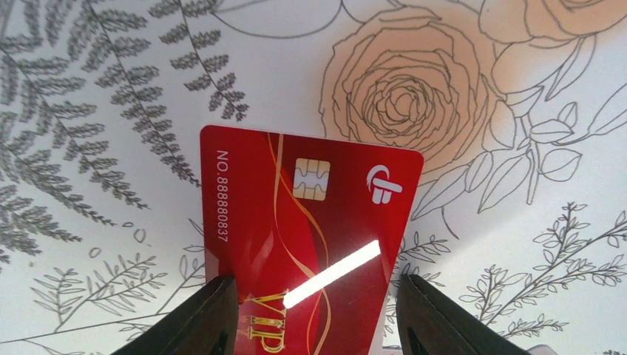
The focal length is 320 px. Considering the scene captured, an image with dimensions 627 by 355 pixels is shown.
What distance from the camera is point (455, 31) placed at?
0.210 feet

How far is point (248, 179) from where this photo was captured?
0.080 metres

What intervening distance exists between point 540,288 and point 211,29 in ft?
0.372

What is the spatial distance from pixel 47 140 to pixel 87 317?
6.4cm

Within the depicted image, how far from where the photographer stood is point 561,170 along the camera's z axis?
7.7 centimetres

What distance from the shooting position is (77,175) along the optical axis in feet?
0.268

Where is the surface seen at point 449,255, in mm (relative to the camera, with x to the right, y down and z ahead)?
(38, 21, 90)

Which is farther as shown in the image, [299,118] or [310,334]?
[310,334]

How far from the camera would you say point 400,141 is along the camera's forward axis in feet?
0.246

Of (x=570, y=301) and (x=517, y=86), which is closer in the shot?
(x=517, y=86)

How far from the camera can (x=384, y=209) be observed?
0.083 metres

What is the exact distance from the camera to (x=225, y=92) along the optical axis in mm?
71

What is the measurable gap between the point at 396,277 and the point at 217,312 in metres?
0.051

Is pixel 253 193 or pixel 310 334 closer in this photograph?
pixel 253 193

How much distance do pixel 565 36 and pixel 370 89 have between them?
40 millimetres

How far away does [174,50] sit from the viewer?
0.067 m

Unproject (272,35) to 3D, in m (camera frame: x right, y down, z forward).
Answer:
(-0.009, -0.030, 0.066)

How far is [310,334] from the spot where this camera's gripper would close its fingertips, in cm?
1.9

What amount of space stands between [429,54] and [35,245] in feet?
0.391

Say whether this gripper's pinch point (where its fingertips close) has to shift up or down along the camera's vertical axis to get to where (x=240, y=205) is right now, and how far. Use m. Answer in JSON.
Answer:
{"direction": "up", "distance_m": 0.027}

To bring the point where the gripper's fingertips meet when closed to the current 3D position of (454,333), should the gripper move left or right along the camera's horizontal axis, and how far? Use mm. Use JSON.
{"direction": "right", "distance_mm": 24}

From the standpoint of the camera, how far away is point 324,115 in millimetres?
73

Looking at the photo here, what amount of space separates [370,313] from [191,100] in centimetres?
8.0

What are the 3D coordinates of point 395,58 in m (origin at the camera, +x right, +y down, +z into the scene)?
(0.017, -0.026, 0.067)

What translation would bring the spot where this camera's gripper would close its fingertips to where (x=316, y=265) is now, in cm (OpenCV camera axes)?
(-0.2, -0.9, -0.4)
